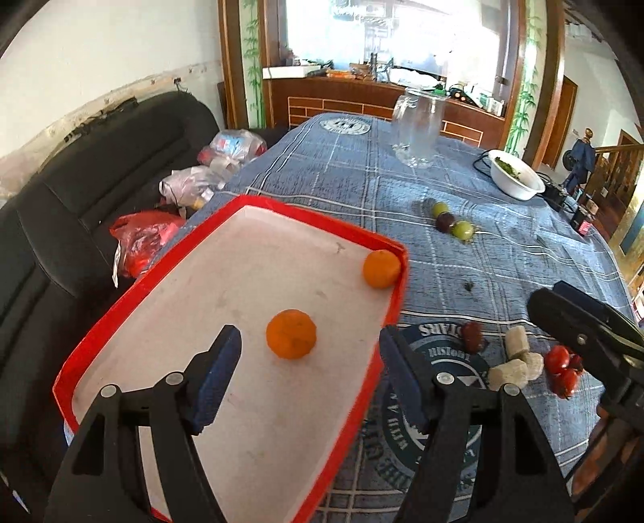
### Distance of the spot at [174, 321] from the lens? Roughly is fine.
19 centimetres from the camera.

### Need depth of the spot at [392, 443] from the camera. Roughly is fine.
Roughly 14 centimetres from the viewpoint.

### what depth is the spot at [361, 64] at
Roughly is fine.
That's 97 centimetres.

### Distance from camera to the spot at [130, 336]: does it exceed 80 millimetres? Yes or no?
yes

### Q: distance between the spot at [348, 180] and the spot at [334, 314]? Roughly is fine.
Around 20 centimetres, point to point.

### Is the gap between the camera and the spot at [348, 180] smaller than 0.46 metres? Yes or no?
yes

